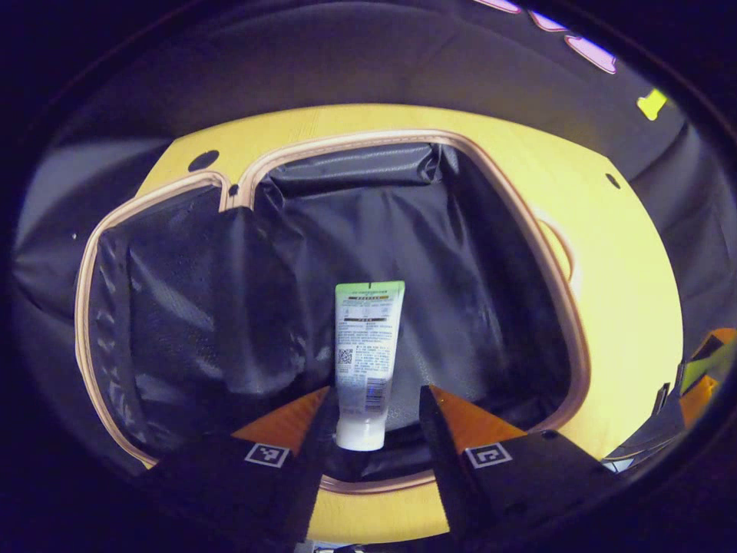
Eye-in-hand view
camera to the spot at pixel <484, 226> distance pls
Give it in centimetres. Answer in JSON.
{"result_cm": 19.0}

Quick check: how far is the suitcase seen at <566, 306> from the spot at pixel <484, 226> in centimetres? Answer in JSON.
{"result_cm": 10.4}

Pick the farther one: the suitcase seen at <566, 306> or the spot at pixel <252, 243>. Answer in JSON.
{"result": "spot at pixel <252, 243>"}

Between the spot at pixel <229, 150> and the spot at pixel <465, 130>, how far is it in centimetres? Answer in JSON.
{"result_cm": 36.4}

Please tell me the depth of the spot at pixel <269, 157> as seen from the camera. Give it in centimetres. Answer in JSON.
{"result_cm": 17.8}

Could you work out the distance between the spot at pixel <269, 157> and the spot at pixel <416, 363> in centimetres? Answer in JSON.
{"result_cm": 23.1}

